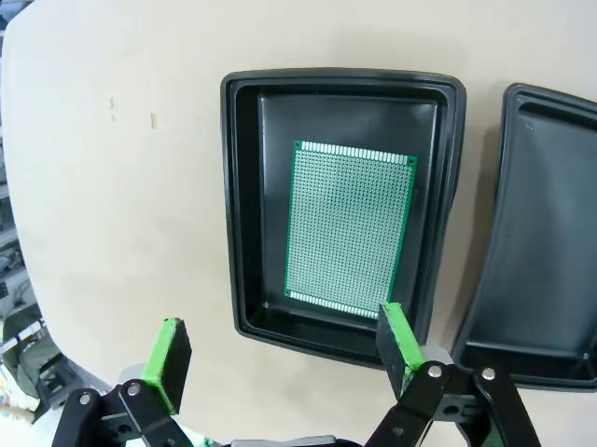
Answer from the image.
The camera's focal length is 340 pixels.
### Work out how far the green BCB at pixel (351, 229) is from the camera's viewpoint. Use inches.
Looks like 8.8 inches.

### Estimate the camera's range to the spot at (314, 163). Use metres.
About 0.216 metres from the camera.

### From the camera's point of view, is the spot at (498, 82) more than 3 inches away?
yes

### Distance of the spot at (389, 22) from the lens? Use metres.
Maybe 0.170 metres.

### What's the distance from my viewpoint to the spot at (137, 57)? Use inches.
Maybe 9.3 inches.

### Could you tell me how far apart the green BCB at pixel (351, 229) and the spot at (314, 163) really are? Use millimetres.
Roughly 50 millimetres in a straight line.

